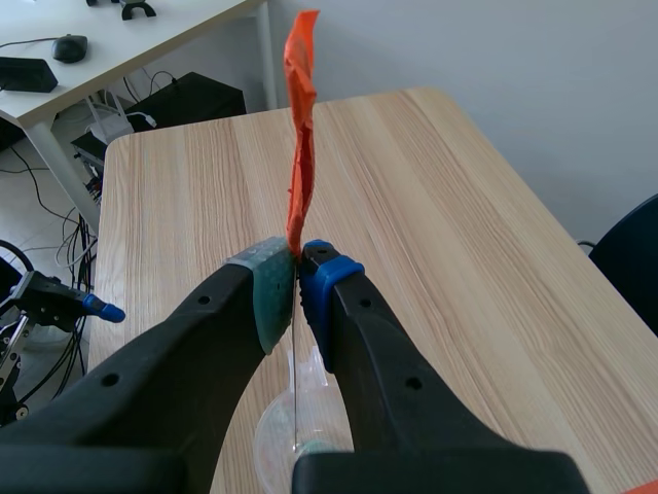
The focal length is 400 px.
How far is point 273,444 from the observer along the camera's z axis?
14.59 inches

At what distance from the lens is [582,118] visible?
0.85 m

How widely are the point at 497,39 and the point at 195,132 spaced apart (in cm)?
67.3

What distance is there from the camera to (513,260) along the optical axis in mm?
500

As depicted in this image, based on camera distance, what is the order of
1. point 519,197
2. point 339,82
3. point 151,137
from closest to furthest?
point 519,197
point 151,137
point 339,82

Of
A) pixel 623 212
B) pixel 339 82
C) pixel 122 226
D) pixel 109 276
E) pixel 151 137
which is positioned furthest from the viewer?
pixel 339 82

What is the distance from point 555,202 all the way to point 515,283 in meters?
0.65

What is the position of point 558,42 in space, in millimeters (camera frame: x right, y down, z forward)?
(446, -404, 793)

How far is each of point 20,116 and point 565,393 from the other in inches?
35.60

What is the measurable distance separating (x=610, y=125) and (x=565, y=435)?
2.320ft

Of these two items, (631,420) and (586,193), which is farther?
(586,193)

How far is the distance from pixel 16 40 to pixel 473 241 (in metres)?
1.01

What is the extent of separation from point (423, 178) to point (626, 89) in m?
0.51

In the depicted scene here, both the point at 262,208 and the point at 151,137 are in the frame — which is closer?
the point at 262,208

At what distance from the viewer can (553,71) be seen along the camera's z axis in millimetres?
832

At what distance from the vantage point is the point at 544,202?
1032 mm

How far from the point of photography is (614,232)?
0.58 meters

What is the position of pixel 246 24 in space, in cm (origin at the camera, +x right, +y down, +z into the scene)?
(-26.4, -65.2, 117.8)

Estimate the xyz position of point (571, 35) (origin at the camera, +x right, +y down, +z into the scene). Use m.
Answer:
(0.459, -0.408, 0.772)

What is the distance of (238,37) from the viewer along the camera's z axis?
1.24m

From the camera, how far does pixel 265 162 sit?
0.61m

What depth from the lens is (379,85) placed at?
1172 millimetres

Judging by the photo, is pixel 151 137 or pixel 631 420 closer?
pixel 631 420
